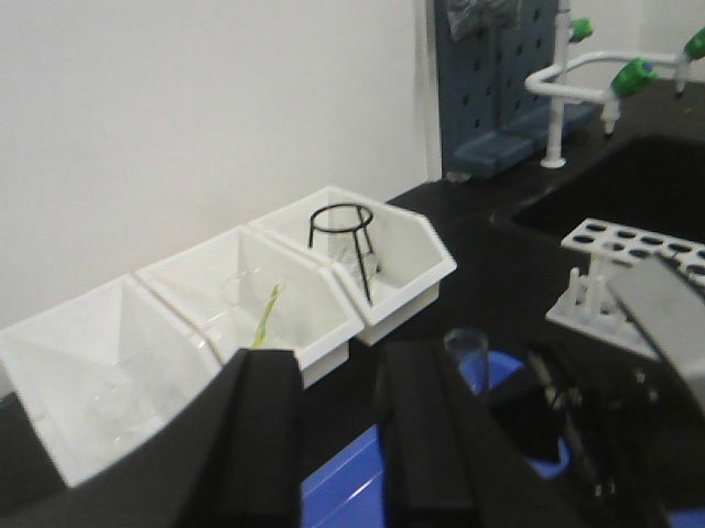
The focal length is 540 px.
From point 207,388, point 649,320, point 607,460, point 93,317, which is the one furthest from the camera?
point 93,317

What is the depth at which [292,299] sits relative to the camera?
655 millimetres

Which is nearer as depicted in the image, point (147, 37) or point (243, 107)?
point (147, 37)

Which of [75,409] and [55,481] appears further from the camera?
[75,409]

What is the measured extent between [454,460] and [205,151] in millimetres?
702

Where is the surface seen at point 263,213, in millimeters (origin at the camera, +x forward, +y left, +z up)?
(834, 120, 40)

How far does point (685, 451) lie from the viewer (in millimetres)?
249

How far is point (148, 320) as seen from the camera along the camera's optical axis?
60.4 cm

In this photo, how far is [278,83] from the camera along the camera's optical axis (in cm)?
77.9

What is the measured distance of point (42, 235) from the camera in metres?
0.630

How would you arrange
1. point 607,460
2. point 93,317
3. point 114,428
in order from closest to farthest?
point 607,460 → point 114,428 → point 93,317

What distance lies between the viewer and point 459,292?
0.733m

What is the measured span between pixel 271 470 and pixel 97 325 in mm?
620

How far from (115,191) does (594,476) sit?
594 mm

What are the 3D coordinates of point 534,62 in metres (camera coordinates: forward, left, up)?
(1.140, -0.402, 0.371)

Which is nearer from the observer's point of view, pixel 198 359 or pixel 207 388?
pixel 207 388

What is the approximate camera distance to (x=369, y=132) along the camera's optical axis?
92.8 centimetres

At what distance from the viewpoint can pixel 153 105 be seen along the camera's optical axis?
26.38 inches

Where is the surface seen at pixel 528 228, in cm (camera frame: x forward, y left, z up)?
(86.3, -29.5, 1.8)

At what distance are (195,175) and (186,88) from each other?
0.114m

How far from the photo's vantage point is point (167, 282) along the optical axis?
68.0 cm

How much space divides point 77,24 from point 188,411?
62.2cm

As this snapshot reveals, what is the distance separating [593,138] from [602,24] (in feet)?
1.373
